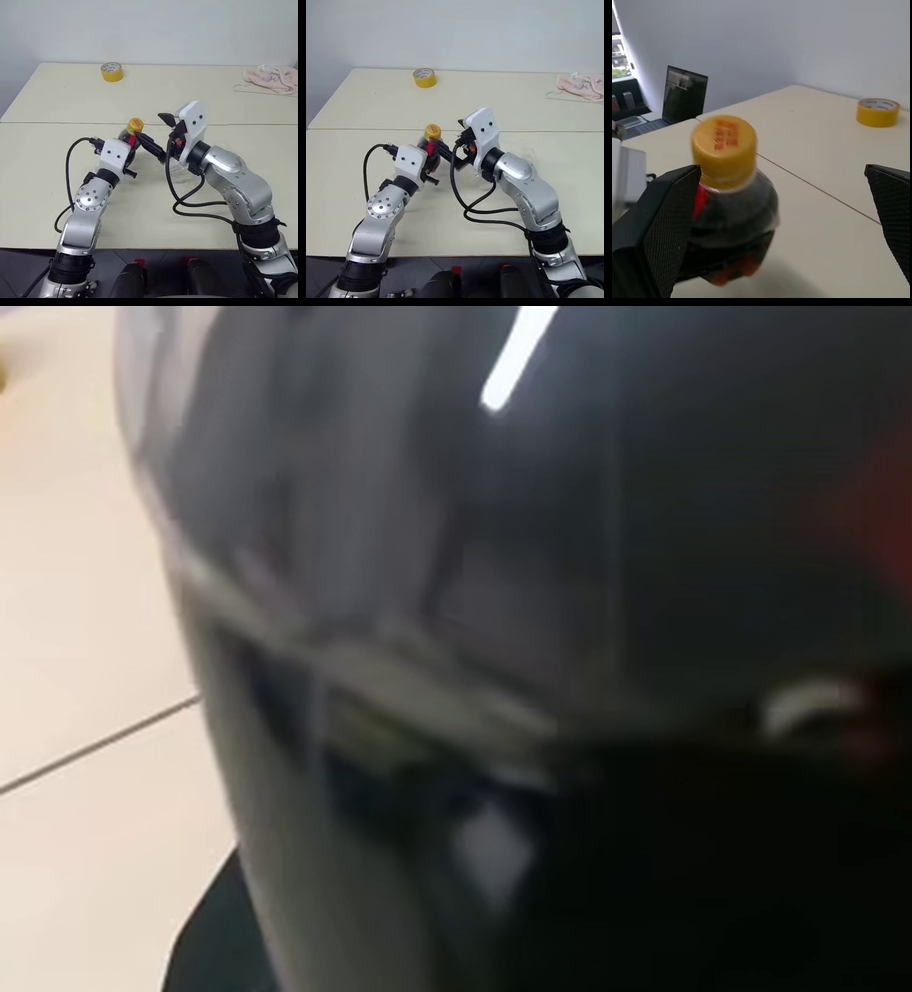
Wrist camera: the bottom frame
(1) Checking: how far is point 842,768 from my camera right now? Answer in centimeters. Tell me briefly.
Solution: The depth is 10.7 cm.
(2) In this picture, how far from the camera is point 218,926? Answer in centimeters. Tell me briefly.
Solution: Roughly 7.2 cm.
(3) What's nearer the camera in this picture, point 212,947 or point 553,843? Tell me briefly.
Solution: Point 212,947 is the nearer one.
